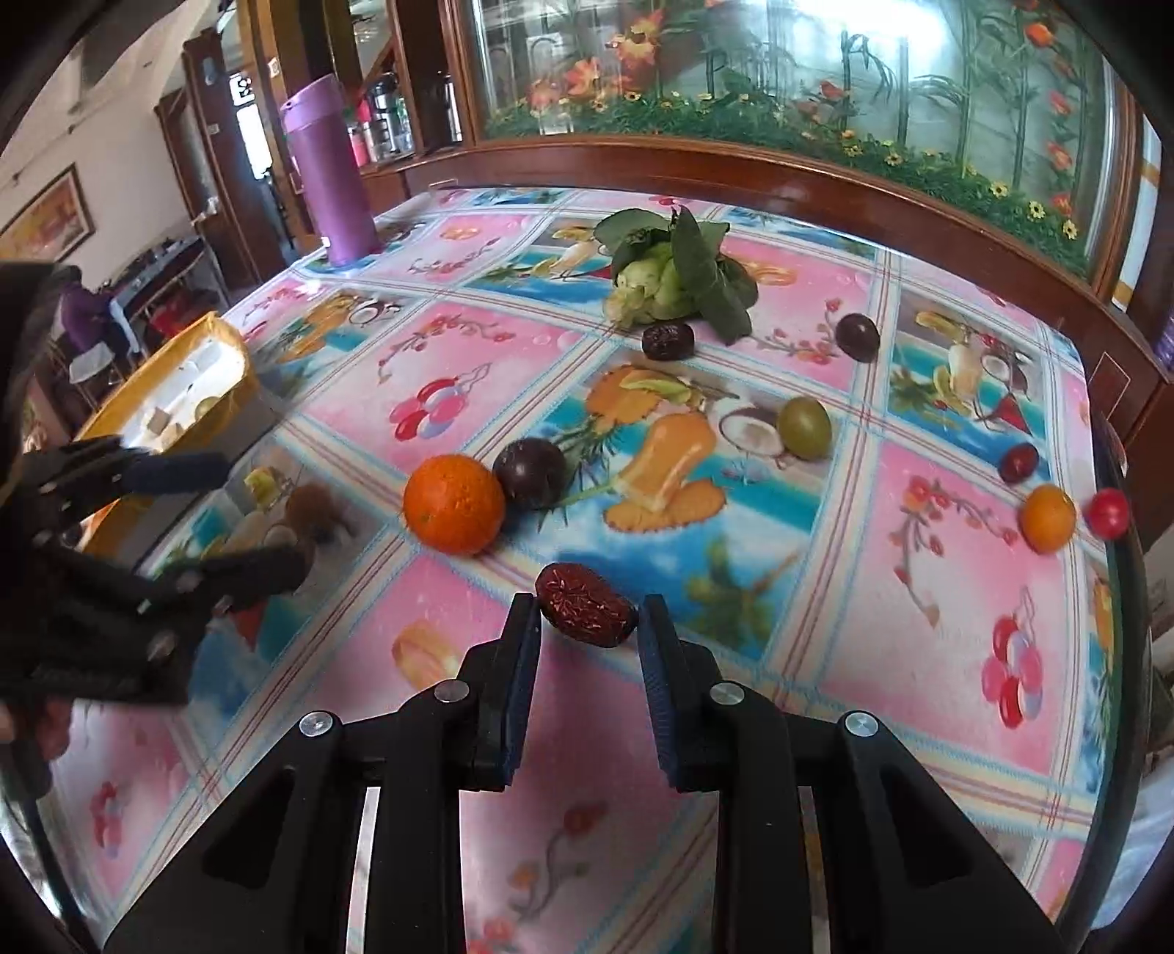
The physical width of the red date comes out to 1.9 cm.
Based on the photo, the length of the red date is estimated at 3.0 cm.
